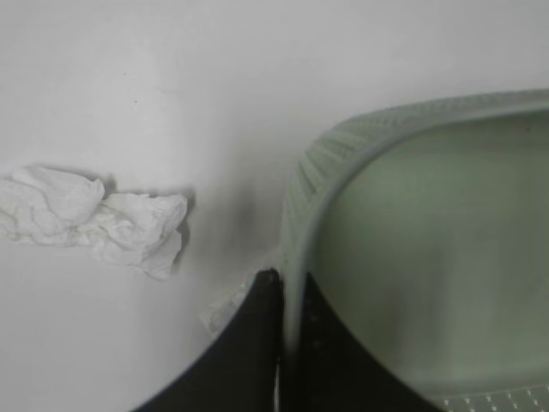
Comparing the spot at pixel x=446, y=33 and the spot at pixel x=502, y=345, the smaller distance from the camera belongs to the spot at pixel x=502, y=345.
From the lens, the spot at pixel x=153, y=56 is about 21 cm away.
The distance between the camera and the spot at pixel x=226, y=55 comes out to 22 cm.
